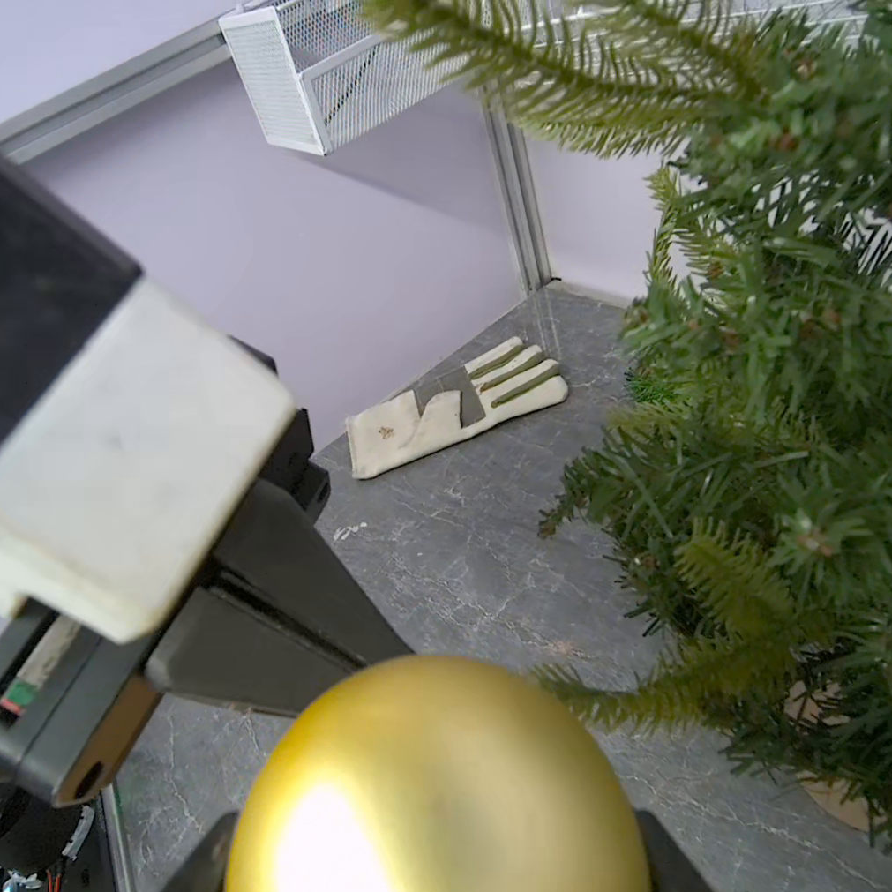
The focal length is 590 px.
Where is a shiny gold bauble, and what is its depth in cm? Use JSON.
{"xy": [437, 891], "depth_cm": 6.3}
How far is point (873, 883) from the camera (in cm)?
29.9
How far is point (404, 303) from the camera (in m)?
0.764
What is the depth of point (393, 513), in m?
0.616
